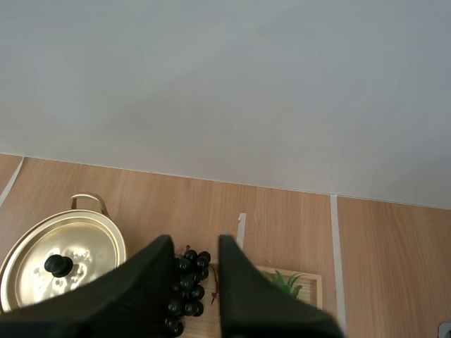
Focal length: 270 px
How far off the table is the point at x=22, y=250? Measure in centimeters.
It's 7.2 cm up.
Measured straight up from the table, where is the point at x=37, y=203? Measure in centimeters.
Its height is 0.0 cm.
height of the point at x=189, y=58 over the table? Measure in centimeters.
Its height is 27.5 cm.
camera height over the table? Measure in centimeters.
The camera is at 46.4 cm.
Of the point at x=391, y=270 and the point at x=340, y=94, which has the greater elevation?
The point at x=340, y=94 is higher.
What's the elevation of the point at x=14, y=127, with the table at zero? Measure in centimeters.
It's 10.0 cm up.
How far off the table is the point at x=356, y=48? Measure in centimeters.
It's 30.6 cm up.
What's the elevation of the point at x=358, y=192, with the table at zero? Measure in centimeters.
Its height is 2.0 cm.
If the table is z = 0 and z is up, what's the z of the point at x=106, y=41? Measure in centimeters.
It's 28.9 cm up.
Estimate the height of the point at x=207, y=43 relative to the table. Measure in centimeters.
Its height is 29.7 cm.
